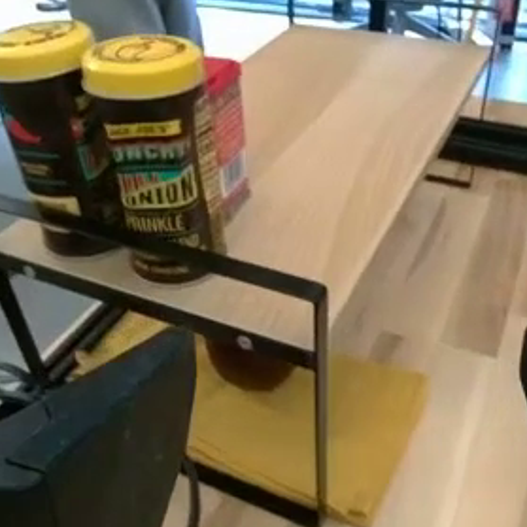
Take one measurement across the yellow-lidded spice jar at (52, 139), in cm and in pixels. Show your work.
Real size ≈ 11.0 cm
Endpoints: (34, 25), (70, 253)
Size in pixels = √((70 − 34)² + (253 − 25)²) = 231 px
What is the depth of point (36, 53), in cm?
25.4
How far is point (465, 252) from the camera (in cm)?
55.3
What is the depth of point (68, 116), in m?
0.271
